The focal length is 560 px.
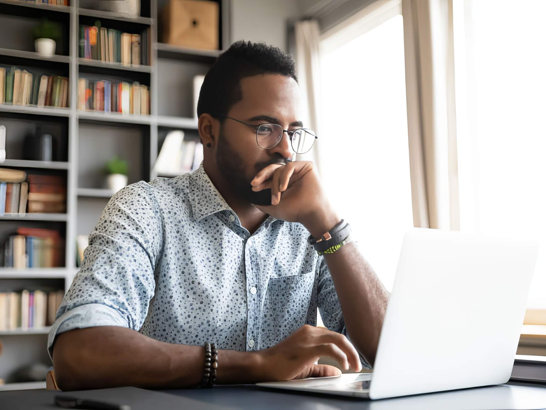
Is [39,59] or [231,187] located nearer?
[231,187]

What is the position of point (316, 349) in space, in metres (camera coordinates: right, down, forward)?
(0.07, 0.22, 0.87)

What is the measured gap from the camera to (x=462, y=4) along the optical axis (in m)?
2.46

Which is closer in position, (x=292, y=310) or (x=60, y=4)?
(x=292, y=310)

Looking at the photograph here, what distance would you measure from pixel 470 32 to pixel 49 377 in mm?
2099

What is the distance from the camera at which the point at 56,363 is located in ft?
3.00

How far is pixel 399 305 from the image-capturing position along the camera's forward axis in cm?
68

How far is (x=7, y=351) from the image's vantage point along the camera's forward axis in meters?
3.19

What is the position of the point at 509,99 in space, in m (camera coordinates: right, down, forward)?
(0.96, -0.43, 2.26)

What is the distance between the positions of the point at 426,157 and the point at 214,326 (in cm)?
153

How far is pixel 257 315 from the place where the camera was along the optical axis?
51.0 inches

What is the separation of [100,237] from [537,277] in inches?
67.6

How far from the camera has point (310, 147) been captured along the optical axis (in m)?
1.55

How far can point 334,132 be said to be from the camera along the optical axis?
11.1ft

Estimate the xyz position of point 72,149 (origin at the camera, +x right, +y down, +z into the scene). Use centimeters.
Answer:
(-115, -32, 321)

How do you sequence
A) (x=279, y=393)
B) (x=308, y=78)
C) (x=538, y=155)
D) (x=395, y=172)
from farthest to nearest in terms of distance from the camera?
(x=308, y=78)
(x=395, y=172)
(x=538, y=155)
(x=279, y=393)

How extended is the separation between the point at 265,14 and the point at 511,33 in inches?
71.8

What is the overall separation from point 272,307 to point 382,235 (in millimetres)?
1702

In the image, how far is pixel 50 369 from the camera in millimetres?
3069

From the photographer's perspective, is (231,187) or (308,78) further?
(308,78)

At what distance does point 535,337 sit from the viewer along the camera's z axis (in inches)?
77.2

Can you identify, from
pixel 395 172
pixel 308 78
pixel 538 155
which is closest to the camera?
pixel 538 155

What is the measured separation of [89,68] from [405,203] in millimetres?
2047
